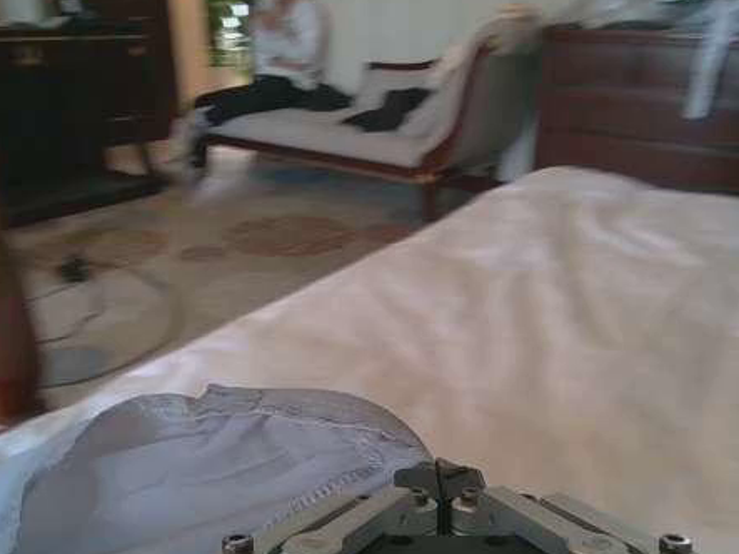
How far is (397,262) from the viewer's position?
92.8cm

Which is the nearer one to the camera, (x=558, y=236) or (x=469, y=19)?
(x=558, y=236)

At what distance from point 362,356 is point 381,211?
270.1cm

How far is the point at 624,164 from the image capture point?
2.728 meters

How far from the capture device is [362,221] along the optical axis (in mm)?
3185

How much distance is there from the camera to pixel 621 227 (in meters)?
1.108

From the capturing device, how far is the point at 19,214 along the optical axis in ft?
9.866

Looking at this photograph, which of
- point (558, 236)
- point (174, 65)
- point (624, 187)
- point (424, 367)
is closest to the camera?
point (424, 367)

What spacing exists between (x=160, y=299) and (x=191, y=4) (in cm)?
294.6

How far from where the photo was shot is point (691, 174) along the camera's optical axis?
8.489ft

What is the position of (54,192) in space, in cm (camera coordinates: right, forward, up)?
(-152.7, 327.7, 40.4)

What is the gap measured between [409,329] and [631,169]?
229.7cm

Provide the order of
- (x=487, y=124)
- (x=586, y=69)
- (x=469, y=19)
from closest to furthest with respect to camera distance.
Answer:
(x=586, y=69)
(x=487, y=124)
(x=469, y=19)

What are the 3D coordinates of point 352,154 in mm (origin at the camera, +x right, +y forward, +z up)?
(-75, 3175, 580)

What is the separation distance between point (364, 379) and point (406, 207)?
282.2 centimetres

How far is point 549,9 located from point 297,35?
146.5 centimetres

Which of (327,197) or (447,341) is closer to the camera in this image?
(447,341)

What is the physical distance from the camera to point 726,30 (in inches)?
93.11

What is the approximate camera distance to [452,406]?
1.917 feet

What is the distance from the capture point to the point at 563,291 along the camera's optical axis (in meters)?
0.840

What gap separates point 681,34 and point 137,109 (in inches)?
114.16

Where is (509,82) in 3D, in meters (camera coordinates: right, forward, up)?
(0.626, 2.950, 0.862)
